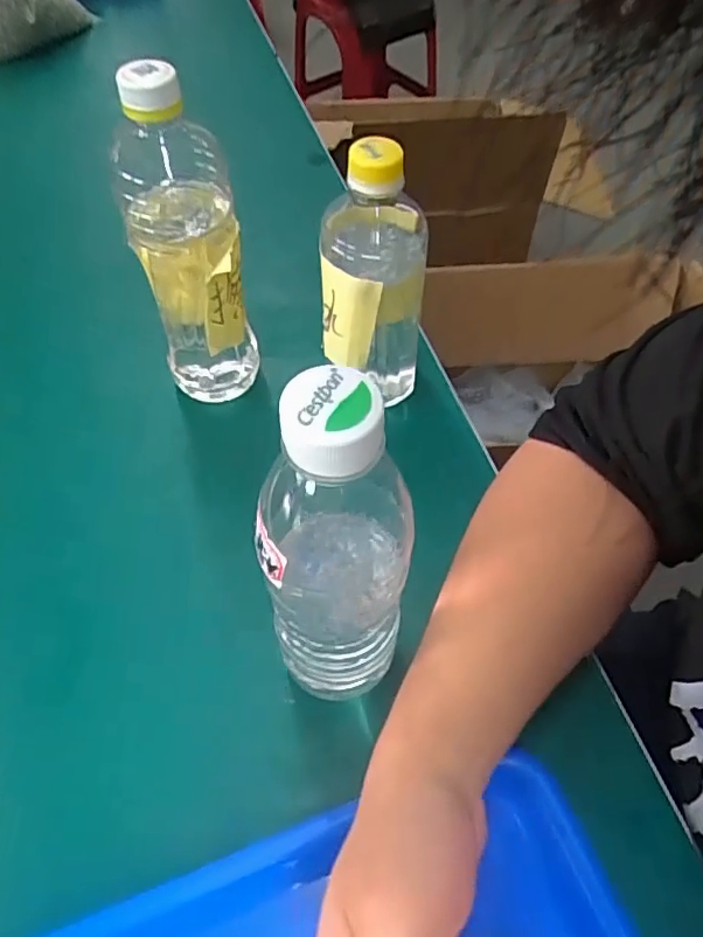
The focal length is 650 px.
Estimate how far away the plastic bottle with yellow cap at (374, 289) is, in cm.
42.7
